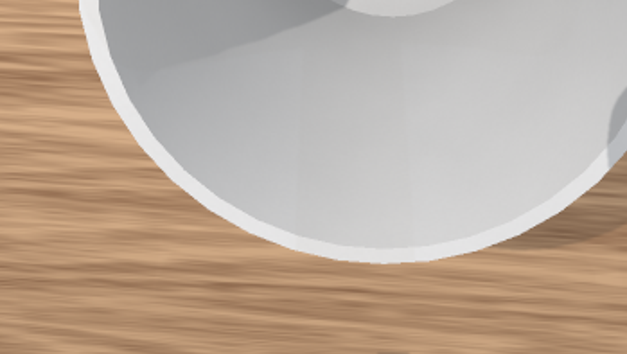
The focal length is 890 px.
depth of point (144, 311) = 27.0 cm
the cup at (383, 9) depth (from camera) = 21.2 cm
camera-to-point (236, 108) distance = 16.5 cm
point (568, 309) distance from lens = 25.5 cm
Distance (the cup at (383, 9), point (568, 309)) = 10.6 cm
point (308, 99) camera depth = 17.9 cm
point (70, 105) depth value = 23.8 cm
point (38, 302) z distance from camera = 27.2 cm
